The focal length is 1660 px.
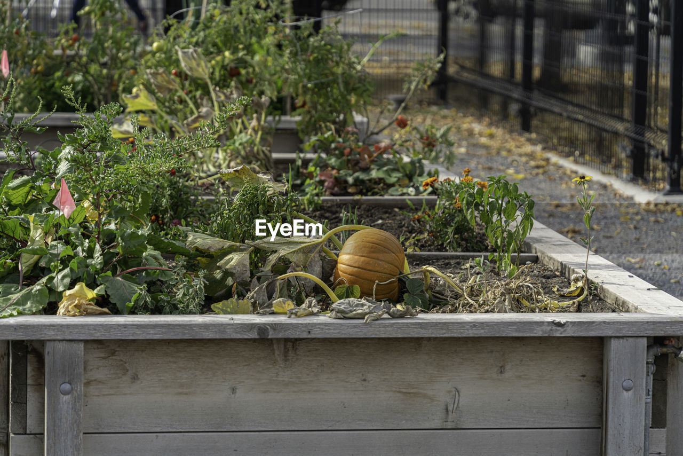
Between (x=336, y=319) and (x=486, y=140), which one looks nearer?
(x=336, y=319)

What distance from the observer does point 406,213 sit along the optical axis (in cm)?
784

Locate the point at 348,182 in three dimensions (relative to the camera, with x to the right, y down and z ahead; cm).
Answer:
(4, -25, 912)

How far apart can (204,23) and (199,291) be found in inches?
273

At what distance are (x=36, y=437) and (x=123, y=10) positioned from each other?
1002 centimetres

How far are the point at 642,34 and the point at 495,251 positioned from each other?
7.01 metres

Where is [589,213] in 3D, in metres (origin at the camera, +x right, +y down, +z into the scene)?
(0.76, -0.04, 5.06)

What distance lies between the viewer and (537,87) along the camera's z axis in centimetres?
1864

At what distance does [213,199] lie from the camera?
7773mm

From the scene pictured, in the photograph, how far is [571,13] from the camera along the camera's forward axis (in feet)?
52.6

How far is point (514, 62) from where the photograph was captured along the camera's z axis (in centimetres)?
1977

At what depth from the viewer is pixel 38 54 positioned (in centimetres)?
1354

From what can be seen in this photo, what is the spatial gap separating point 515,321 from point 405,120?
5688 mm

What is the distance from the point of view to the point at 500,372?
14.1 feet

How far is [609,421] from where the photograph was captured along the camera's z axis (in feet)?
13.9

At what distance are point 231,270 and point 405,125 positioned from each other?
4.87 metres

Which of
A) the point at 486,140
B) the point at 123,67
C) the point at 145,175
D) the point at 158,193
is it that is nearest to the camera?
the point at 145,175

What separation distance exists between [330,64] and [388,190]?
1.95m

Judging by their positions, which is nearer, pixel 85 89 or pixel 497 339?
pixel 497 339

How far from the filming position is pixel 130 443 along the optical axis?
4.20 meters

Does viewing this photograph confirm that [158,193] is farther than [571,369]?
Yes

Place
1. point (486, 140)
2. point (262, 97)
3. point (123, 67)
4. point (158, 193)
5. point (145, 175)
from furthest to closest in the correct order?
point (486, 140)
point (123, 67)
point (262, 97)
point (158, 193)
point (145, 175)

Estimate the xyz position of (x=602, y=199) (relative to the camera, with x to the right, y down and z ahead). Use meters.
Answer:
(2.03, -0.22, 12.94)
